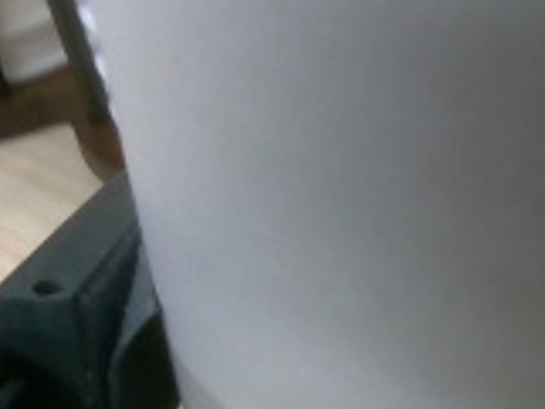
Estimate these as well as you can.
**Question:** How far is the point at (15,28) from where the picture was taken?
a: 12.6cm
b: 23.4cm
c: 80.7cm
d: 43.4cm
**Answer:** b

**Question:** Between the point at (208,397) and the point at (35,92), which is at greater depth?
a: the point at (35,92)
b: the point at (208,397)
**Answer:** a

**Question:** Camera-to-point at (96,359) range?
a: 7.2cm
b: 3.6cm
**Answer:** a

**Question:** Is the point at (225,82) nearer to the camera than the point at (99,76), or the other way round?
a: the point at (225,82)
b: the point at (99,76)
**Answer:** a

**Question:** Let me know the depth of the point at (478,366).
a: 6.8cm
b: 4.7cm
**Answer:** b

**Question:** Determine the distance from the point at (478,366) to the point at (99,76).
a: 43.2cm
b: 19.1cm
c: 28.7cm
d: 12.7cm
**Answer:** b

